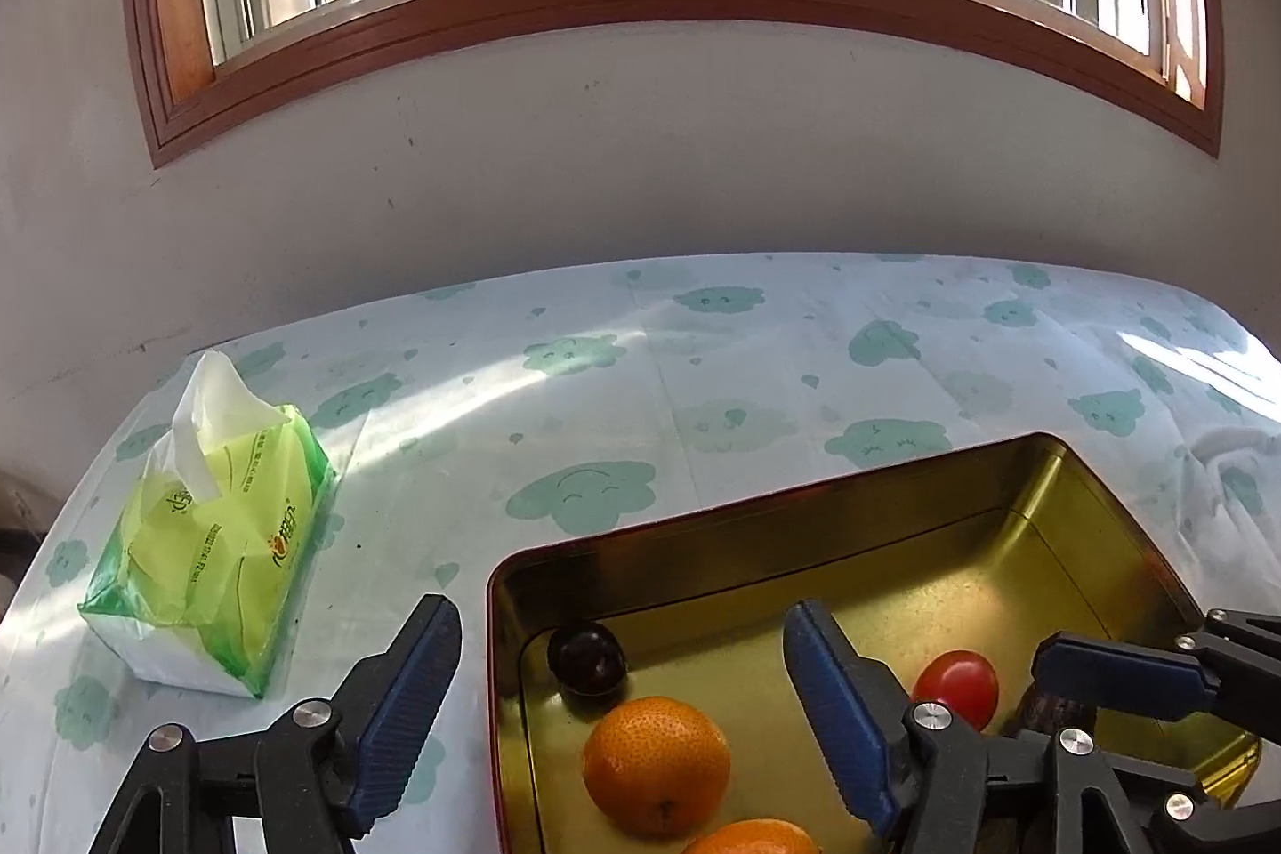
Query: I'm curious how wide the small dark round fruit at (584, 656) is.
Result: The small dark round fruit at (584, 656): about 24 millimetres.
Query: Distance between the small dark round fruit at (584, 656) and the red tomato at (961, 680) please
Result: Looks like 122 millimetres.
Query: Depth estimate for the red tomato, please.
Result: 136 millimetres.
